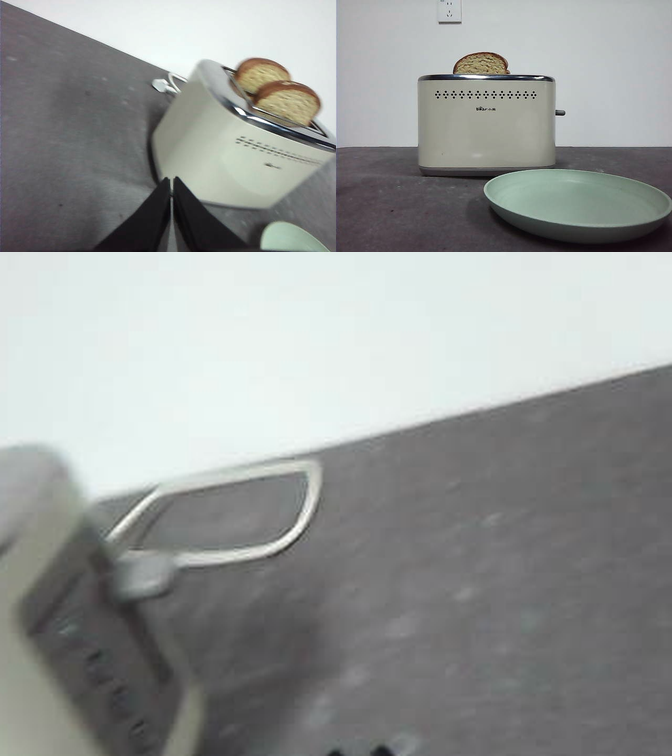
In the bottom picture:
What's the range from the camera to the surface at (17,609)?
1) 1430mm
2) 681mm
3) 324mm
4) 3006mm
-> 3
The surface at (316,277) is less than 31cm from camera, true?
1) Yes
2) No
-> 2
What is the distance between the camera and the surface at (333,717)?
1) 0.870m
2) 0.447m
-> 2
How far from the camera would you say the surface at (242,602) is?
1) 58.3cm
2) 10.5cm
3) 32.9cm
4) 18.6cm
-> 1
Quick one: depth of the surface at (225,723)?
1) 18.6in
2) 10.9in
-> 1
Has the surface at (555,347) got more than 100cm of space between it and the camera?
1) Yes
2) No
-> 2
